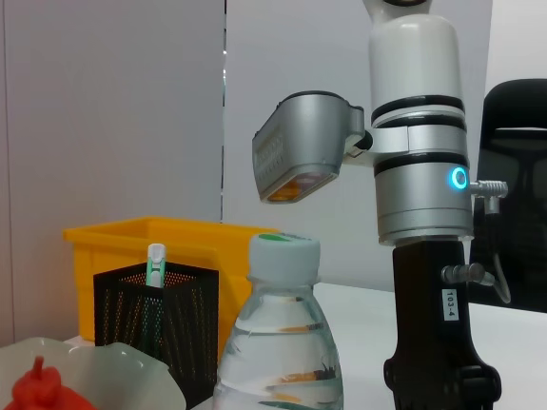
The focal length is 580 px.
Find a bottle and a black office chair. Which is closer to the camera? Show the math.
Bottle: pixel (281, 380), depth ~ 24.1 cm
Black office chair: pixel (533, 190), depth ~ 217.7 cm
Compare the depths: 24.1 < 217.7
Closer to the camera: bottle
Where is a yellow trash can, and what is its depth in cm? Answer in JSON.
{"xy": [124, 247], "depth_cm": 56.8}
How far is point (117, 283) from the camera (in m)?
0.45
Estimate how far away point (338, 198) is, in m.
0.92
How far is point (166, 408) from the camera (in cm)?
37.0
